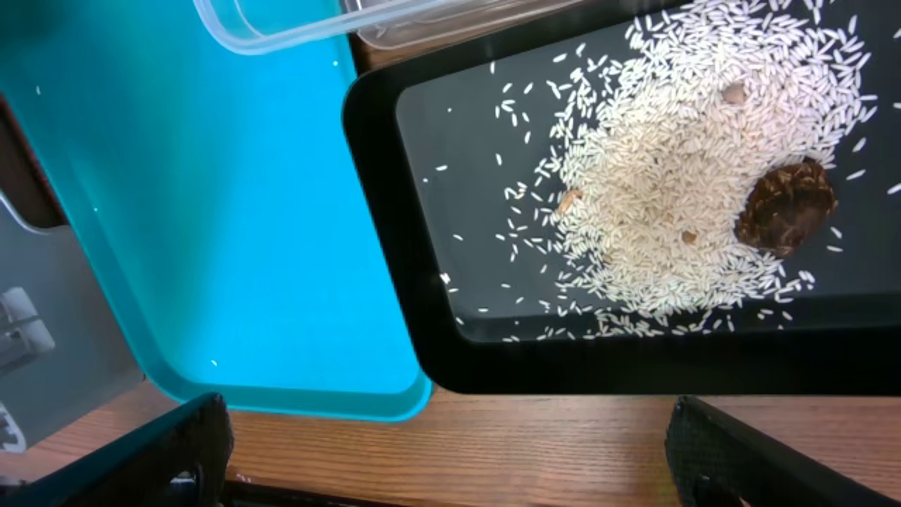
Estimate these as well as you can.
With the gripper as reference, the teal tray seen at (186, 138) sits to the left.
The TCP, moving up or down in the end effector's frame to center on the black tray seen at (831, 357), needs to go 67 mm down.
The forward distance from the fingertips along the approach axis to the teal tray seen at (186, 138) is 254 mm.
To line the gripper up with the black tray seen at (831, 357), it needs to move 187 mm to the right.
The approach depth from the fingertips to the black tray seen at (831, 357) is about 109 mm.
